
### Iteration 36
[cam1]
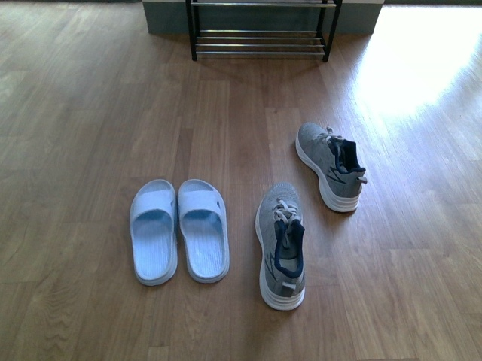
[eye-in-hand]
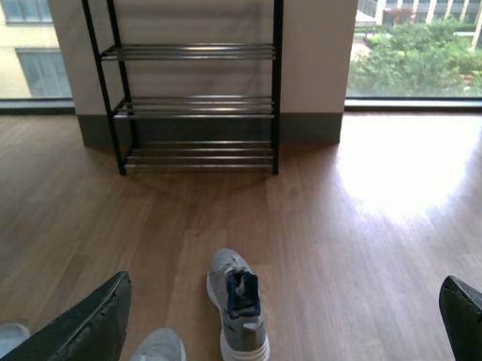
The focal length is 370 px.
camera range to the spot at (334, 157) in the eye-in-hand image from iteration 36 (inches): 48
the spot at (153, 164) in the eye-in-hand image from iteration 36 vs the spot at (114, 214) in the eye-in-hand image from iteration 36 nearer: spot at (114, 214) in the eye-in-hand image from iteration 36

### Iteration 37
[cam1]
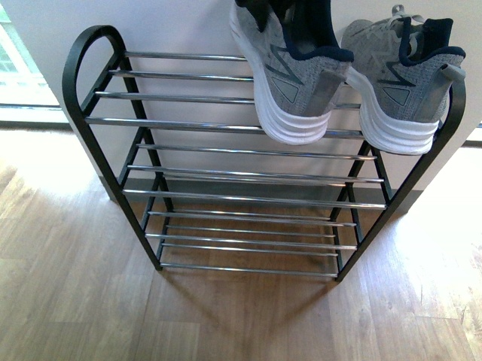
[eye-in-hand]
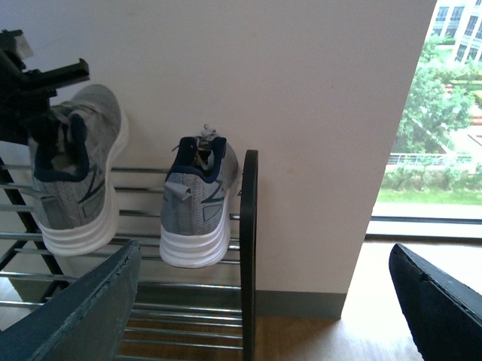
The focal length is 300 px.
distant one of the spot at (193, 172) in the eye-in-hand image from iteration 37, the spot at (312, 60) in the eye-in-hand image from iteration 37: spot at (312, 60) in the eye-in-hand image from iteration 37

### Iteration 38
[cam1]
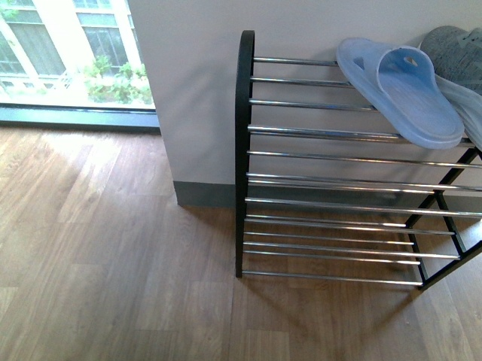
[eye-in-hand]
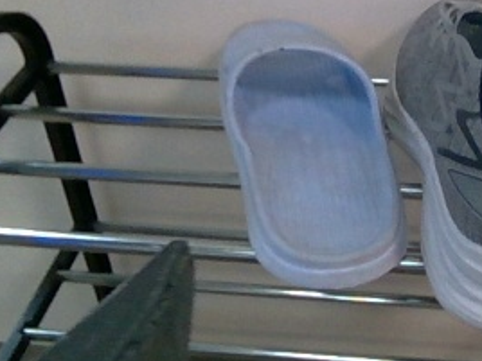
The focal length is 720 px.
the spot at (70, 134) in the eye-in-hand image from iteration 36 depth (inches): 56
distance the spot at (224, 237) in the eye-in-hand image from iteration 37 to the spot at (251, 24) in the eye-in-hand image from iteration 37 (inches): 12
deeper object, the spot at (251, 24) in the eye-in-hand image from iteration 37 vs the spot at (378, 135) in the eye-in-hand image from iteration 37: spot at (378, 135) in the eye-in-hand image from iteration 37
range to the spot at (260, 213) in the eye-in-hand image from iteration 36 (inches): 38
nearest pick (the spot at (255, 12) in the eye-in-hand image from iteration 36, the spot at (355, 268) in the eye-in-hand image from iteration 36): spot at (355, 268) in the eye-in-hand image from iteration 36
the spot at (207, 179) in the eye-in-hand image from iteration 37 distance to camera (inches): 12
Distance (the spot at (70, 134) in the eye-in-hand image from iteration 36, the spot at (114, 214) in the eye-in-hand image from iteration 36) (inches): 24
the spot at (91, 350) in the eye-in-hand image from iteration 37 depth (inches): 3
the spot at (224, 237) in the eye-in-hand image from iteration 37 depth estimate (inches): 14
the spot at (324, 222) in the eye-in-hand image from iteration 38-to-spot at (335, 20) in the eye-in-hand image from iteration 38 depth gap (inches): 6
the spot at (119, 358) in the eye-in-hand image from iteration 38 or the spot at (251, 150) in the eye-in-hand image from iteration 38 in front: spot at (119, 358) in the eye-in-hand image from iteration 38
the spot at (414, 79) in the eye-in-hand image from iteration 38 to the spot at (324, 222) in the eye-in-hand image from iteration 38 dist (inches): 4
